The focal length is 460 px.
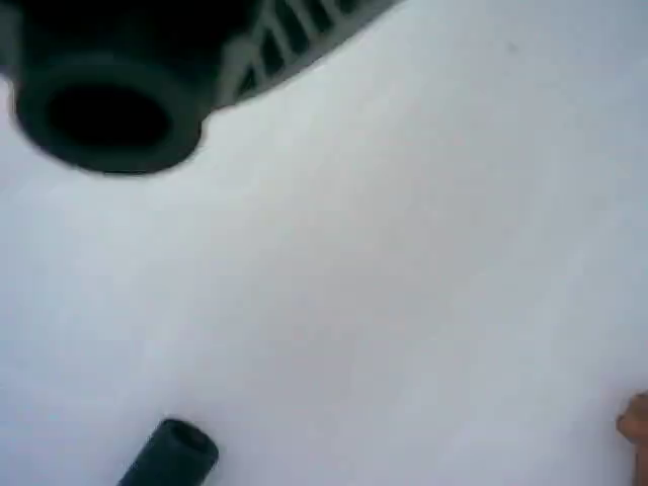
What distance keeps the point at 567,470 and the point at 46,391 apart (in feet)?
0.951

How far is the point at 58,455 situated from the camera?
23.8 centimetres

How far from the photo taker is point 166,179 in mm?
283

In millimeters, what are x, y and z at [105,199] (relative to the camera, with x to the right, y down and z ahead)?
(-127, -21, 276)

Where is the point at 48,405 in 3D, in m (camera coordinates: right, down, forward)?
(-0.142, 0.090, 0.243)

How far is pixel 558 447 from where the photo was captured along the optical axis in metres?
0.263

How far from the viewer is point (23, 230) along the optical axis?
267 mm

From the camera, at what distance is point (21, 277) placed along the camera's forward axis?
26.0cm

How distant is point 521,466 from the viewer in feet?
0.847

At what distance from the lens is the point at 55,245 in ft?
0.873

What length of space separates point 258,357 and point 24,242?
0.150 m

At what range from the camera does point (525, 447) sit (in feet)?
0.856

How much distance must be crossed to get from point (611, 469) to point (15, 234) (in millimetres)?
367
